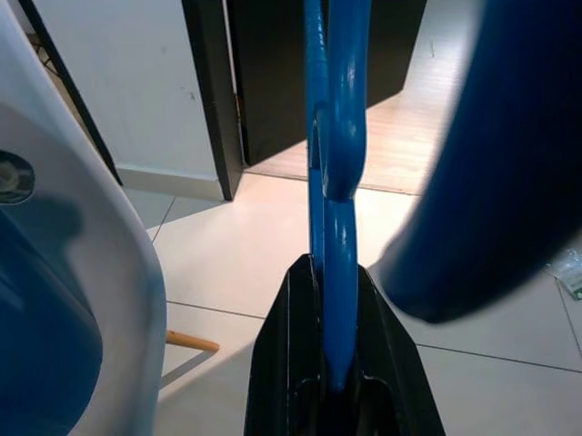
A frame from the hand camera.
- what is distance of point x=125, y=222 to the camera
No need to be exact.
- Point x=125, y=222 has a depth from the camera of 42 centimeters.
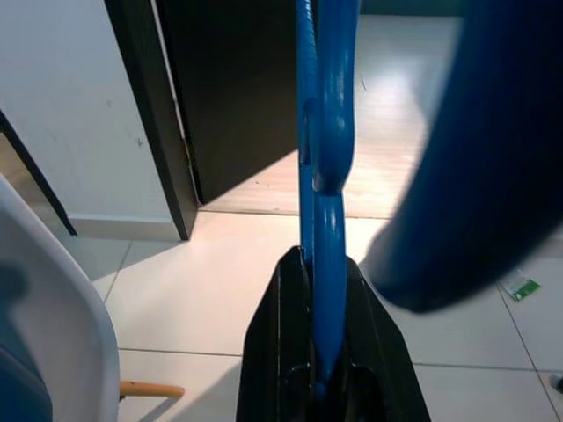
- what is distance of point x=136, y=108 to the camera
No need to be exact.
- Point x=136, y=108 has a depth from the camera of 84 centimeters.
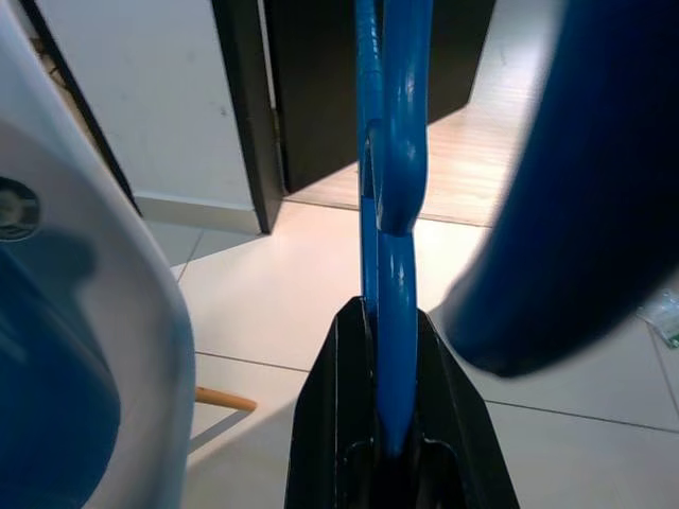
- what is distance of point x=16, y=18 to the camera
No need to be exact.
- Point x=16, y=18 has a depth from the camera of 33 centimeters.
